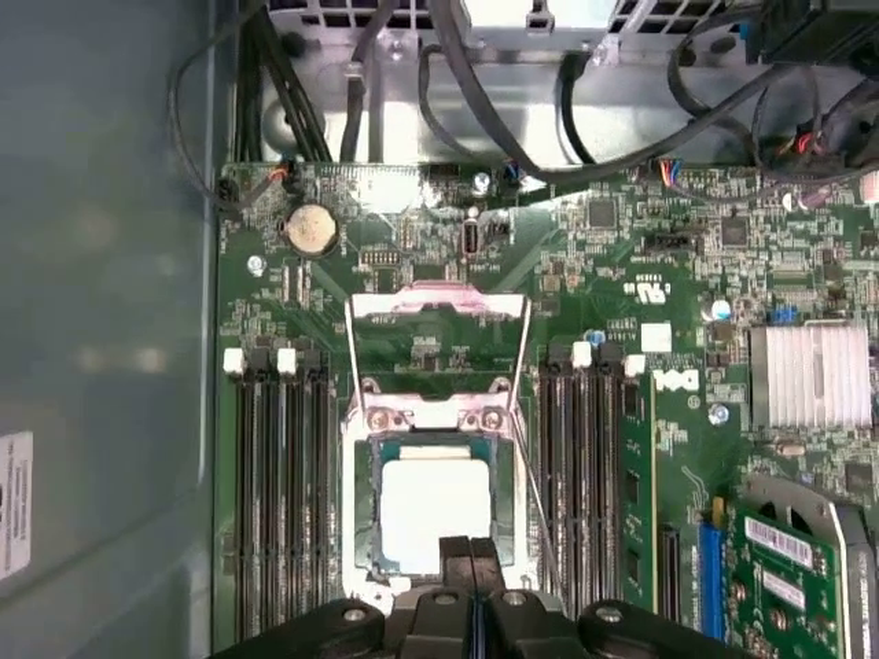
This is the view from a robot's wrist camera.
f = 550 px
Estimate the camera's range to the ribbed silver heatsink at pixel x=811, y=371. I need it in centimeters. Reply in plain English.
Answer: Relative to the camera, the ribbed silver heatsink at pixel x=811, y=371 sits at a depth of 22.3 cm.
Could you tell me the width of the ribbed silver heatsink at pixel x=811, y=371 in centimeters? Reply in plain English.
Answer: The physical width of the ribbed silver heatsink at pixel x=811, y=371 comes out to 4.7 cm.
